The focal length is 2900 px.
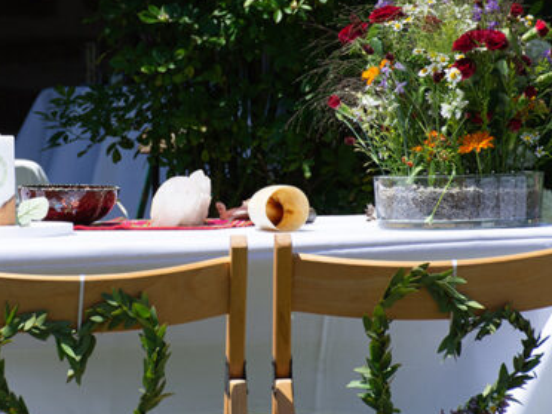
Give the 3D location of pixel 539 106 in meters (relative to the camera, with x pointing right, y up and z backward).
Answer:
(0.50, 0.19, -5.50)

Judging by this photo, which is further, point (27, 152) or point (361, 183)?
point (27, 152)

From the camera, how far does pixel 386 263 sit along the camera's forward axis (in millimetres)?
4451

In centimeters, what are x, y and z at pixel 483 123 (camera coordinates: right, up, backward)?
(39, 15, -543)

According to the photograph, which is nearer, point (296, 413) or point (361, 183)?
point (296, 413)

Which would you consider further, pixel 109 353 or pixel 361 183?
pixel 361 183

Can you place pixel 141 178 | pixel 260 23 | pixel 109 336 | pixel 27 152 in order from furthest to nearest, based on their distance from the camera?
pixel 27 152
pixel 141 178
pixel 260 23
pixel 109 336

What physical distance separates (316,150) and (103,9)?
2.50 feet

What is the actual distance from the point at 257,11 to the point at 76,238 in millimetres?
3097

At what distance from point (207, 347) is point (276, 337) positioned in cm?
65

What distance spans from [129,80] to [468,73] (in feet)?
11.8

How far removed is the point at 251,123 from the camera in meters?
8.47

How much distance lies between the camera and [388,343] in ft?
14.9

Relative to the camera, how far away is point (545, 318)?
204 inches

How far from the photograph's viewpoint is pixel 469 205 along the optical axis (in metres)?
5.36

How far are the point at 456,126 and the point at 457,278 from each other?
92 centimetres

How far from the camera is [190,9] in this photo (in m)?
8.07

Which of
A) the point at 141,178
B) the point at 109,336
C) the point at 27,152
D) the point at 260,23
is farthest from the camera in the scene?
the point at 27,152

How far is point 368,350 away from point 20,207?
2.63 feet

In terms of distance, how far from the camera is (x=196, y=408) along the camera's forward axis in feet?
16.7

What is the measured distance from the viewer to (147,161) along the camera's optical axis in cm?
903

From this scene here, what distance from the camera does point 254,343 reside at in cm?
512

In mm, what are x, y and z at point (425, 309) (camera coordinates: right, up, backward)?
(232, -159, -4528)
